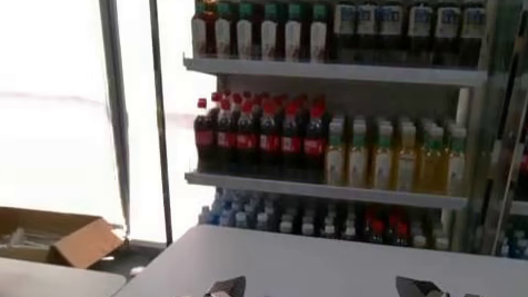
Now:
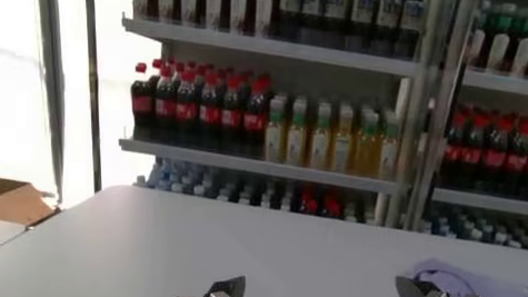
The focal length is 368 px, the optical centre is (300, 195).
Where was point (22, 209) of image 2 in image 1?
[96, 242]
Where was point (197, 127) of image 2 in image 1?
[258, 156]
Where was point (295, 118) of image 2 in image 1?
[355, 139]
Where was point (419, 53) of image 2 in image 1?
[482, 61]
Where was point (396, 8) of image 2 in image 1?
[455, 18]
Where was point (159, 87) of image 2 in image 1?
[220, 120]
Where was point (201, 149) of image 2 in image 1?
[263, 177]
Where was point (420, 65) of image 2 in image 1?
[483, 73]
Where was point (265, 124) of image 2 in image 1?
[325, 147]
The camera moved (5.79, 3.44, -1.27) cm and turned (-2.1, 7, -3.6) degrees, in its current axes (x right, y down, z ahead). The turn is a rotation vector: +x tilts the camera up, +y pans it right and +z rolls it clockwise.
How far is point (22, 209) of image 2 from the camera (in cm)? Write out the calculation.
Same point in image 1: (96, 242)
Lens distortion: small
With the camera's turn undone = (96, 242) rotated by (2.1, -7, 3.6) degrees = (31, 216)
Parallax in x = 31 − 22 = 9 px, too small to triangulate
Depth by eye ≈ 180.6 cm
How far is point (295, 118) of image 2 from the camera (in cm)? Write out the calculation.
Same point in image 1: (355, 139)
Lens distortion: small
With the camera's turn undone = (355, 139) rotated by (2.1, -7, 3.6) degrees = (314, 128)
Parallax in x = 314 − 295 = 19 px
Pixels from centre = 314 − 300 = 14 px
Depth = (focal length × move right − pixels from centre × move ahead) / parallax = (368 × 5.79 − 14 × (-1.27)) / 19 = (2130.72 − (-17.78)) / 19 = 2148.5 / 19 = 113.1 cm
